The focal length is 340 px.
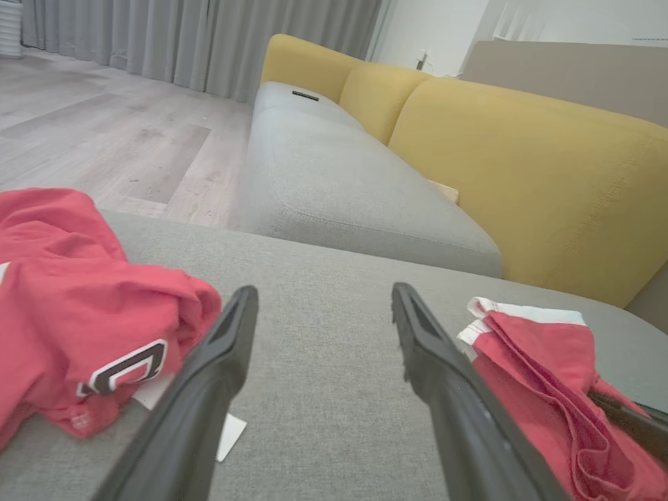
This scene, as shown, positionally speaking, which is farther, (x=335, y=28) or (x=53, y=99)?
(x=335, y=28)

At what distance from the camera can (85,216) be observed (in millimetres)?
255

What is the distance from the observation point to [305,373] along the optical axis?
0.236m

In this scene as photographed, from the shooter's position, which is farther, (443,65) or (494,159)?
(443,65)

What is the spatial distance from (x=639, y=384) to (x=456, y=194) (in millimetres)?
765

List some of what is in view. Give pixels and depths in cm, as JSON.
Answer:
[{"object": "garment", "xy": [538, 383], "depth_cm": 22.5}, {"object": "yellow-backed sofa", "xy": [545, 161], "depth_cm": 79.4}]

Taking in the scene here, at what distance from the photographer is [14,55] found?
91.47 inches

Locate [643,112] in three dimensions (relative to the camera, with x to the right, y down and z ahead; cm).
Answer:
(82.1, -36.8, 90.5)

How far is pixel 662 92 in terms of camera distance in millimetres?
868

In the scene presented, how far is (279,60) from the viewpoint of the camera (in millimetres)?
2593

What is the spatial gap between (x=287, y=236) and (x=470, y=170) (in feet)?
2.236

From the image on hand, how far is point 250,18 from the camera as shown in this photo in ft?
10.170

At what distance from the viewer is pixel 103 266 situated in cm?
19.9

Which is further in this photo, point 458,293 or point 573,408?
point 458,293

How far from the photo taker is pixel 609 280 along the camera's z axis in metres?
0.754

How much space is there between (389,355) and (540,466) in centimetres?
23.0

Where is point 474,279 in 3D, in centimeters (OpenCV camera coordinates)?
(20.0, 4.1, 48.6)

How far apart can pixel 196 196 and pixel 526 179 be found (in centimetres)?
109.5
